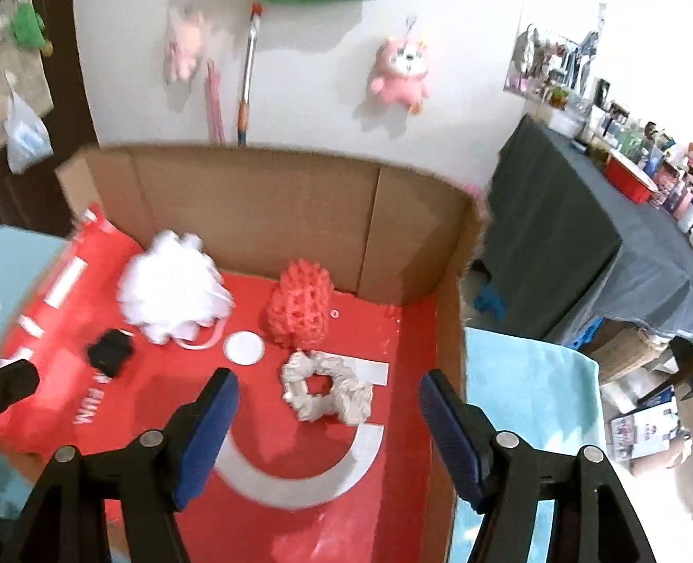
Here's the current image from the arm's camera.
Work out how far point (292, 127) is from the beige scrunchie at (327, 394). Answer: 108.1 centimetres
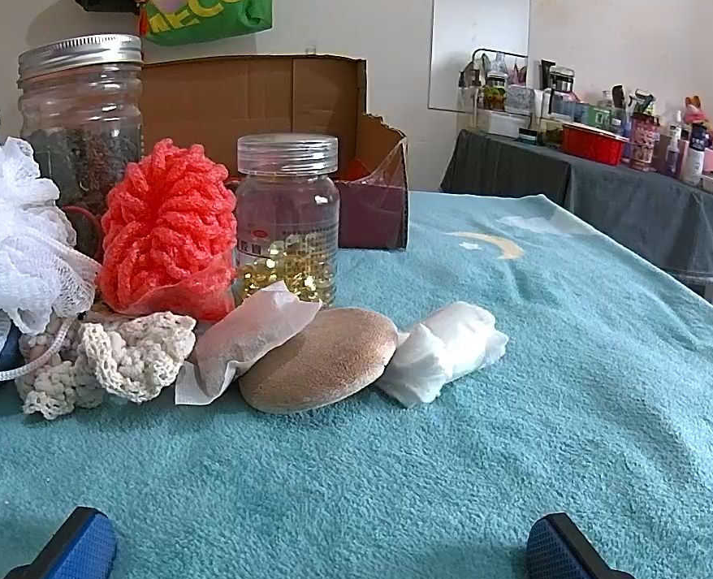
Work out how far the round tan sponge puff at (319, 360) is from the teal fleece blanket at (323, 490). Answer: 4.0 centimetres
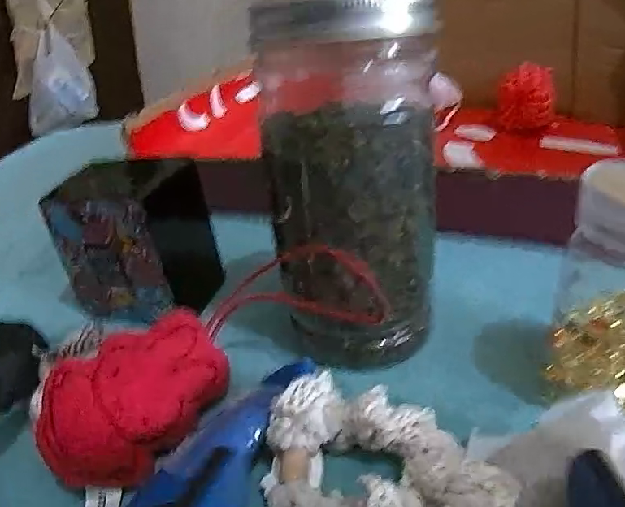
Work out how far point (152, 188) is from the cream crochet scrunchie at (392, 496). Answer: 14.2 centimetres
